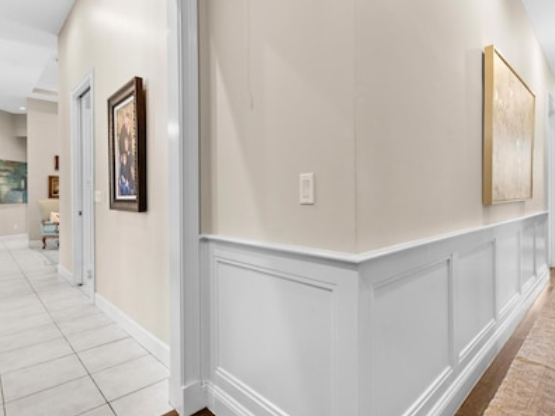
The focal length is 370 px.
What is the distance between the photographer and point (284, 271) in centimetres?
148

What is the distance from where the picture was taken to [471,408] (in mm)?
1883

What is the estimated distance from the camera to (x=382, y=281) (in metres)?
1.33

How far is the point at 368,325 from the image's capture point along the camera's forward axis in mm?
1278

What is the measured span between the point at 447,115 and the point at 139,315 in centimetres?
250

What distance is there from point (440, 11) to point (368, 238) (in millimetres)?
1260

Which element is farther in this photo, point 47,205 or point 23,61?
point 47,205

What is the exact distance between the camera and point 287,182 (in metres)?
1.48

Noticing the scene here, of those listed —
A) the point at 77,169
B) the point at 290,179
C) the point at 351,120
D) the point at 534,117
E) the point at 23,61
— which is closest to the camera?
the point at 351,120

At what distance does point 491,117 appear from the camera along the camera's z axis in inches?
87.5

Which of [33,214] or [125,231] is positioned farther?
[33,214]

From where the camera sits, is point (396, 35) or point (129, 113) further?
point (129, 113)

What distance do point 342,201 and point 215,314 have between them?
39.0 inches

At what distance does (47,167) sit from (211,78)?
25.7 feet

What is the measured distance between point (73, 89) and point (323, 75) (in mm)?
3907

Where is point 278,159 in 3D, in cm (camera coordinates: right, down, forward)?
(1, -20, 151)

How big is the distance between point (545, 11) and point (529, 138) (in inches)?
53.4

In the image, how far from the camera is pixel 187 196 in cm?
185

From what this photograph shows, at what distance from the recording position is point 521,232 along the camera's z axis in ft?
10.2

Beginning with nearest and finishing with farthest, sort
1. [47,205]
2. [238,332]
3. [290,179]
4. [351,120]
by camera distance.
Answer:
1. [351,120]
2. [290,179]
3. [238,332]
4. [47,205]

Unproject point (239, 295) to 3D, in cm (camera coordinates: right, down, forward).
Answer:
(-17, 40, 174)

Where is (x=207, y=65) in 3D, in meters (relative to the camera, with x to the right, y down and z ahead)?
(-0.35, -0.74, 1.88)

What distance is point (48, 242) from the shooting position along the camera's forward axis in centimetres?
783
